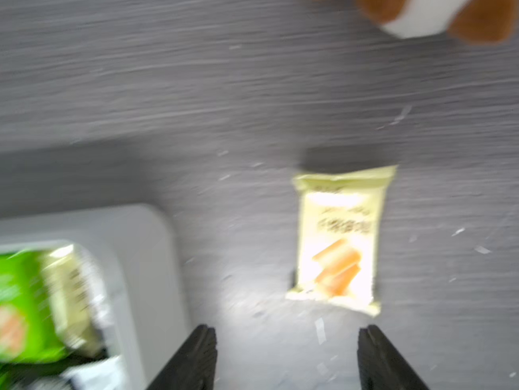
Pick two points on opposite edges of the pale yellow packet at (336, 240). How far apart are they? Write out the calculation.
Real size ≈ 7.2 cm
Edges: (330, 302), (344, 173)
Size in pixels = √((344 - 330)² + (302 - 173)²) = 130 px
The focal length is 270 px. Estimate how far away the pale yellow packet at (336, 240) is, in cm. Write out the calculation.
Distance = focal length · real size / size in pixels = 270 · 7.2 / 130 = 15.0 cm
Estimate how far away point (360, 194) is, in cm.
14.9
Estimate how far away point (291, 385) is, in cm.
18.9
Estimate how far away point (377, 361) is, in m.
0.076
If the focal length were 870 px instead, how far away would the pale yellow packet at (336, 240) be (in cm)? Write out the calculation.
Distance = focal length · real size / size in pixels = 870 · 7.2 / 130 = 48.2 cm
